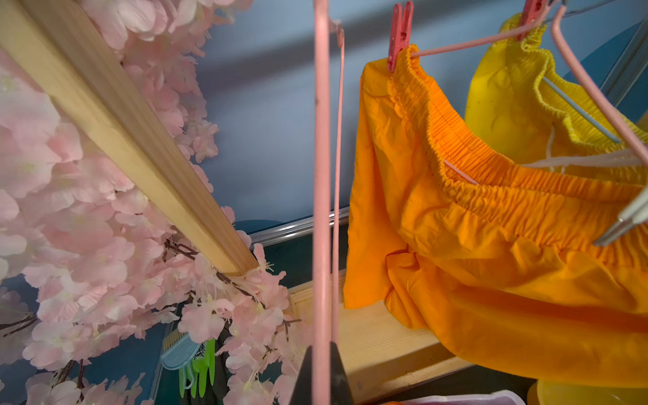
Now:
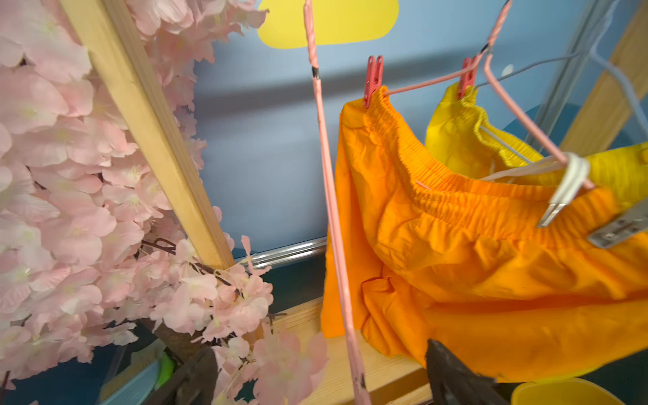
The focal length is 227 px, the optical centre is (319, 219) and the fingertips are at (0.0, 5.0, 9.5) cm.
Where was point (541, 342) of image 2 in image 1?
[578, 355]
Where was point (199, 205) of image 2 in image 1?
[206, 222]
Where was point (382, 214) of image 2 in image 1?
[406, 197]
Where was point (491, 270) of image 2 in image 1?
[528, 276]
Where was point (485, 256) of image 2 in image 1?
[522, 260]
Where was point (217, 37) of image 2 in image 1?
[200, 33]
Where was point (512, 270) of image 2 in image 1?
[554, 281]
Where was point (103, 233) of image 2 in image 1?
[125, 257]
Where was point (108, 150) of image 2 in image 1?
[110, 188]
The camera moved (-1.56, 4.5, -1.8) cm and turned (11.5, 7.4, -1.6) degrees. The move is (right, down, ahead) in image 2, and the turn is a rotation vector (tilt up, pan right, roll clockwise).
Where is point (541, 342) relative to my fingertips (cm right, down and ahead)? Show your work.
Same point in image 1: (578, 355)
Lens distortion: small
Without the rotation = (578, 355) rotated by (-11.5, -7.4, 1.6) degrees = (545, 409)
Shift in y = 409 - 342 = 67 px
Pixels from centre = 409 - 219 = 190 px
Depth = (focal length * move down - pixels from centre * move ahead) / shift = (227 * 4.5 - 190 * (-1.8)) / 67 = (1021.5 - (-342)) / 67 = 1363.5 / 67 = 20.4 cm
Right of the camera ~ 20.1 cm
Down from the camera ~ 10.4 cm
Offset = (right, down, depth) - fingertips = (20.1, 10.4, 20.4) - (0.0, 5.0, 9.5) = (20.1, 5.4, 10.9) cm
Between the fingers? no
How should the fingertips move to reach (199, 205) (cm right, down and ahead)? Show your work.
Same point in image 1: (206, 222)
Lens distortion: small
Without the rotation = (206, 222) rotated by (-11.5, -7.4, 1.6) degrees = (163, 267)
Shift in y = 267 - 205 = 62 px
Pixels from centre = 267 - 219 = 48 px
Depth = (focal length * move down - pixels from centre * move ahead) / shift = (227 * 4.5 - 48 * (-1.8)) / 62 = (1021.5 - (-86.4)) / 62 = 1107.9 / 62 = 17.9 cm
Right of the camera = (x - centre x) * depth / focal length = (199 - 319) * 17.9 / 227 = -9.5 cm
Down from the camera = (y - centre y) * depth / focal length = (205 - 219) * 17.9 / 227 = -1.1 cm
Offset = (right, down, depth) - fingertips = (-9.5, -1.1, 17.9) - (0.0, 5.0, 9.5) = (-9.5, -6.1, 8.4) cm
Between the fingers? no
